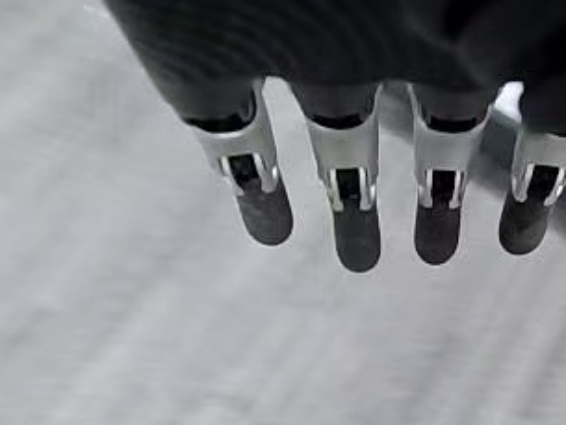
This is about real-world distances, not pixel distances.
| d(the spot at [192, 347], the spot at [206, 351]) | 1.4 cm |
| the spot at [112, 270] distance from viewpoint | 61.2 cm |
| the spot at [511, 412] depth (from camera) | 51.7 cm |
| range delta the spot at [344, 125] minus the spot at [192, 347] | -44.0 cm |
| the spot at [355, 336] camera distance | 56.7 cm |
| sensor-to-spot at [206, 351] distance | 56.7 cm |
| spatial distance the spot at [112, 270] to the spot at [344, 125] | 52.0 cm |
